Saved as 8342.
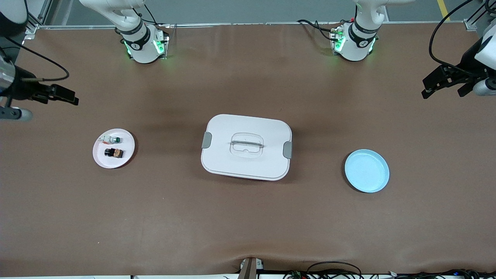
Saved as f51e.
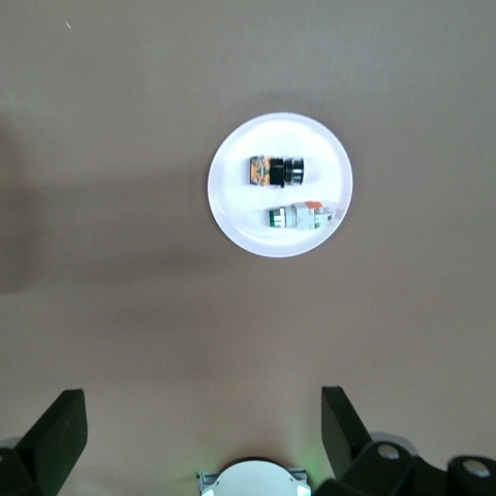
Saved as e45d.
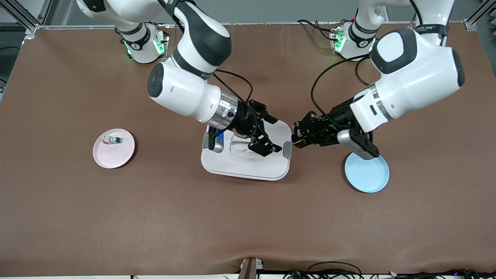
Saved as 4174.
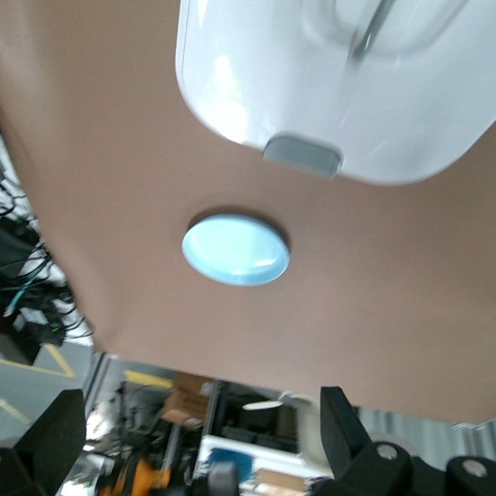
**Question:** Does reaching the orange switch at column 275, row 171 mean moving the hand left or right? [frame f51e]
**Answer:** right

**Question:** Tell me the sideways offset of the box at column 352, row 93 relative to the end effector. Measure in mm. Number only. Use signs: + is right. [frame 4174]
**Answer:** 100

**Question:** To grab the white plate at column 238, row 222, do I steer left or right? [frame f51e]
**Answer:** right

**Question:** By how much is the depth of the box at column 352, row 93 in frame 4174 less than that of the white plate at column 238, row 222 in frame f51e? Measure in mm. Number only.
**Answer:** 253

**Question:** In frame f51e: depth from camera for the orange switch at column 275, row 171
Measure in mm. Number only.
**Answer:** 495

